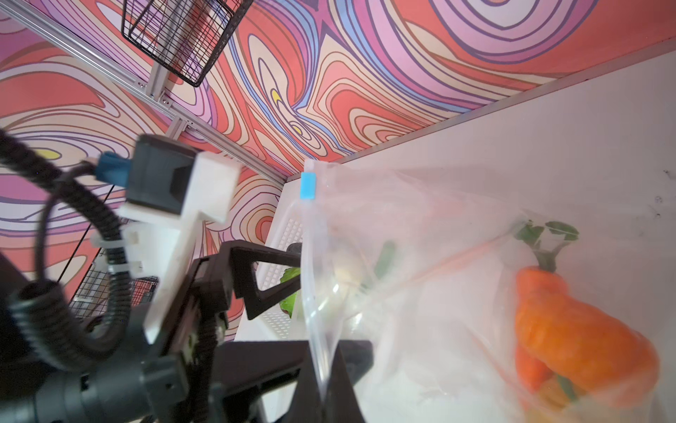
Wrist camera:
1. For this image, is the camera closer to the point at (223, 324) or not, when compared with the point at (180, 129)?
Yes
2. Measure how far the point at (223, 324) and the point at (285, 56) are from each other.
48 cm
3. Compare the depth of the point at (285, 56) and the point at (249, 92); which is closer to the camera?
The point at (285, 56)
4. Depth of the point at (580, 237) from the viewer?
27 cm
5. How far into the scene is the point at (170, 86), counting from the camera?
66 cm
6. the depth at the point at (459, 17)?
34 cm
